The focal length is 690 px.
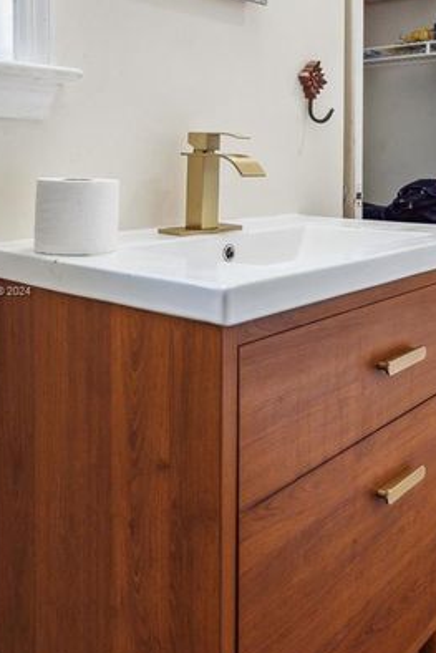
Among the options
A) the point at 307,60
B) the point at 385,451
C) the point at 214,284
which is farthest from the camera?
the point at 307,60

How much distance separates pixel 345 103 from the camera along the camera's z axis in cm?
169

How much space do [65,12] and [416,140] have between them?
1709 mm

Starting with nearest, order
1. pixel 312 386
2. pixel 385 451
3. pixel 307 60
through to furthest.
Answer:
1. pixel 312 386
2. pixel 385 451
3. pixel 307 60

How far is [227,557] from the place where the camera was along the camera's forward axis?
2.26ft

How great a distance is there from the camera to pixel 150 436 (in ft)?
2.45

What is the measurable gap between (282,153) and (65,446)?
852 mm

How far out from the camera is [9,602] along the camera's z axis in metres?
1.02

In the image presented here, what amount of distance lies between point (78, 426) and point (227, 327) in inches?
11.4

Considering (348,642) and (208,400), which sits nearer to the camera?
(208,400)

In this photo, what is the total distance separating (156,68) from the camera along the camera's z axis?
117 centimetres

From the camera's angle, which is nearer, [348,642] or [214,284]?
[214,284]

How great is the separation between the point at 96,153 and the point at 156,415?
1.76 ft

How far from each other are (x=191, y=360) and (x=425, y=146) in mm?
2010

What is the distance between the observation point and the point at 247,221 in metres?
1.37

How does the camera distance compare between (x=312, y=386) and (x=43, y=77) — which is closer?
(x=312, y=386)

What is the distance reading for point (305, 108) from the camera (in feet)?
4.96

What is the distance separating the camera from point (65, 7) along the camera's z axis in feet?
3.36

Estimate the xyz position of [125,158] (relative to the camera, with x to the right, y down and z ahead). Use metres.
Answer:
(-0.15, -0.28, 1.15)

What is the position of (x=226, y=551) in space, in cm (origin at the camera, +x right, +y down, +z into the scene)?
(1, 22, 69)

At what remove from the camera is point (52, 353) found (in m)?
0.87

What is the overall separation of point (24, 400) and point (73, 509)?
0.16 metres

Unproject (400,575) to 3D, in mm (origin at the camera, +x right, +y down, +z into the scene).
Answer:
(261, 355, 990)
